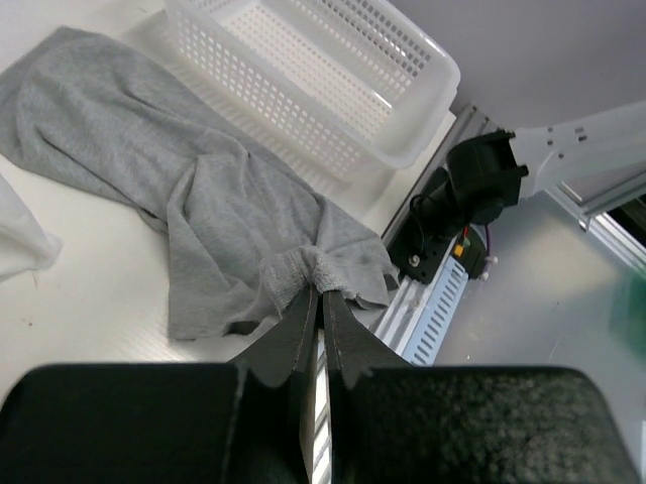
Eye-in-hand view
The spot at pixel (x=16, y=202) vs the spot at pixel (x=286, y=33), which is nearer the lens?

the spot at pixel (x=16, y=202)

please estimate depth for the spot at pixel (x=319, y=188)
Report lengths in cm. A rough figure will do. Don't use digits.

fifty centimetres

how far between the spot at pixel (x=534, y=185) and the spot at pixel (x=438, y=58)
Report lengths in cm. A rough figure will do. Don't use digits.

twenty-five centimetres

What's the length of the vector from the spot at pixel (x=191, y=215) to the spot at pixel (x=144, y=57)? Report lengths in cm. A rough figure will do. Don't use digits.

twenty-one centimetres

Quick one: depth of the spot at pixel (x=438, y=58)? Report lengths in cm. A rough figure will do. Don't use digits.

fifty-five centimetres

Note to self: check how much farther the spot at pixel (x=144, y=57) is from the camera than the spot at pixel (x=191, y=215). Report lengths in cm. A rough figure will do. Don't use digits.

seven centimetres

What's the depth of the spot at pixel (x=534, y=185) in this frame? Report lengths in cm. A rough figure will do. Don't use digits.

forty-two centimetres

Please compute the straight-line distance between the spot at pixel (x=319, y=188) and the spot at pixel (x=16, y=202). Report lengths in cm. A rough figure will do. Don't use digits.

thirty-one centimetres

